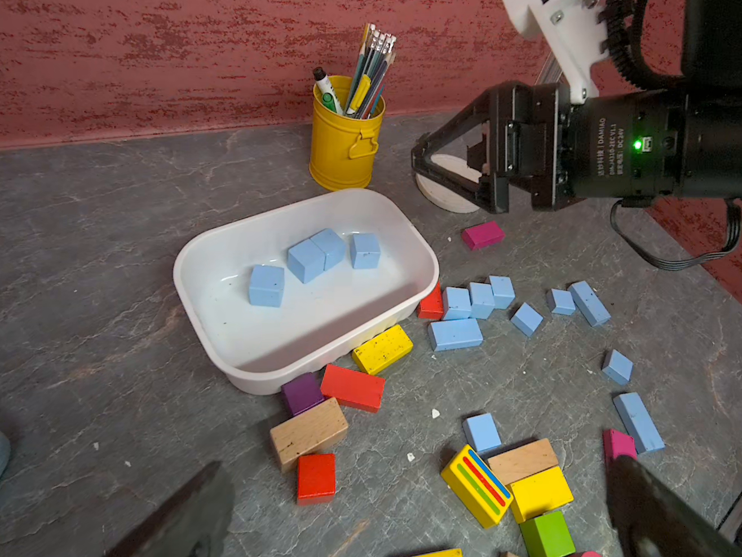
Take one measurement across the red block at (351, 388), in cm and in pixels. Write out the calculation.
Actual span ≈ 6.0 cm
Edges: (322, 381), (382, 397)
Span in pixels = √((382 − 322)² + (397 − 381)²) = 62 px
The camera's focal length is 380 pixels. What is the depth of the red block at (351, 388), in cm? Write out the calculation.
Depth = focal length × actual span / span in pixels = 380 × 6.0 / 62 = 36.8 cm
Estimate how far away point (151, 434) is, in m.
0.32
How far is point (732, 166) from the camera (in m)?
0.18
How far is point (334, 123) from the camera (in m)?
0.47
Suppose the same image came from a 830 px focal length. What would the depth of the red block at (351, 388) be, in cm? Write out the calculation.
Depth = focal length × actual span / span in pixels = 830 × 6.0 / 62 = 80.3 cm
